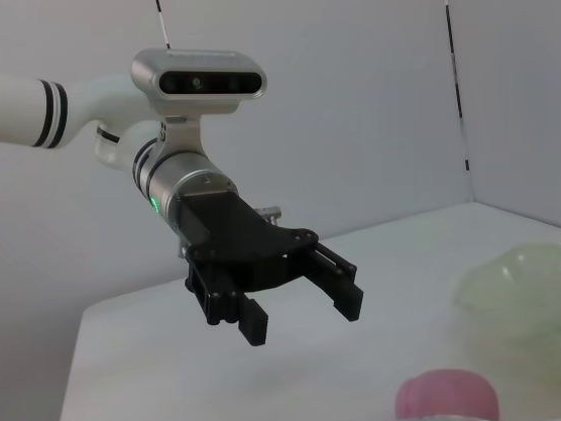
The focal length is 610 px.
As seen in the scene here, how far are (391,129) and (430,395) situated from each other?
0.587 m

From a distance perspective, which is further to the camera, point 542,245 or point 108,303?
point 108,303

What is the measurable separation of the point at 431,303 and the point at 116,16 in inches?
21.59

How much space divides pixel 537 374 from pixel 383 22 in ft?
1.939

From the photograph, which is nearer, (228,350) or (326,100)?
(228,350)

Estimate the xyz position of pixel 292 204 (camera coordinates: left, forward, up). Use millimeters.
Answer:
(-18, 930, 9)

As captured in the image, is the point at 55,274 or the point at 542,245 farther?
the point at 55,274

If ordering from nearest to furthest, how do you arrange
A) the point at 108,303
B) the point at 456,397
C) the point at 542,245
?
1. the point at 456,397
2. the point at 542,245
3. the point at 108,303

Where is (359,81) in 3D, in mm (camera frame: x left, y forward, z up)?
(-118, 909, 193)

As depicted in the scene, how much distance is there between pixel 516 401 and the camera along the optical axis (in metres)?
0.438

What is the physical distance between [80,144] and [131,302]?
0.745 ft

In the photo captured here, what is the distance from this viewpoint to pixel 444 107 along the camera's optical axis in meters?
0.944

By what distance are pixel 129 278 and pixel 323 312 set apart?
1.180 ft

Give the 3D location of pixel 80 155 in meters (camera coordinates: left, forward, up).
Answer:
(0.275, 0.850, 0.075)

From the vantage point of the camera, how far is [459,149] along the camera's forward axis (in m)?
0.964

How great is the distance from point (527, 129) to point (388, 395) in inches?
18.27

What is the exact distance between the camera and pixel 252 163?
35.59 inches

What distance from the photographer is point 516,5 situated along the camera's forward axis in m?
0.749

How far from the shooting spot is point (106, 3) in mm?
814

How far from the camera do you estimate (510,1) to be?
759 millimetres

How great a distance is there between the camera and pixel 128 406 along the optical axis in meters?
0.557

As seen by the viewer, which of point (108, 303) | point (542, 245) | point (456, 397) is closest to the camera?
point (456, 397)

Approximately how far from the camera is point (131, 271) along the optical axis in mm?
900
